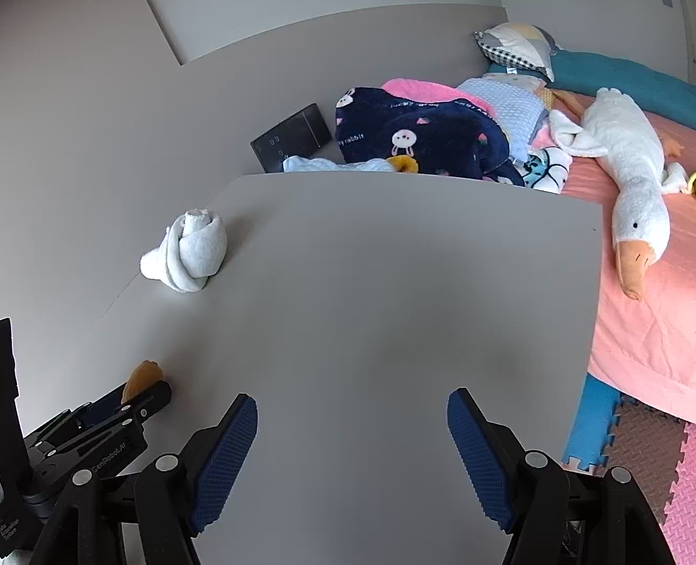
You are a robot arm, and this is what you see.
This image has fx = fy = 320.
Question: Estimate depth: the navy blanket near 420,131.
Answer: 0.443 m

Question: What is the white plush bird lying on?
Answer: The white plush bird is lying on the pink bedding.

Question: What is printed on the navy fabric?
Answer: The navy fabric has a white cartoon rabbit and some lettering printed on it.

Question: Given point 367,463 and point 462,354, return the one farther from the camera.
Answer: point 462,354

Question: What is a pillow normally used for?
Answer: It is normally used to support the head while resting or sleeping.

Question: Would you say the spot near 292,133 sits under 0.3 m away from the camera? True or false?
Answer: false

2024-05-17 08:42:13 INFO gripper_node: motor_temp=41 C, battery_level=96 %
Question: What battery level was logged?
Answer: 96 %

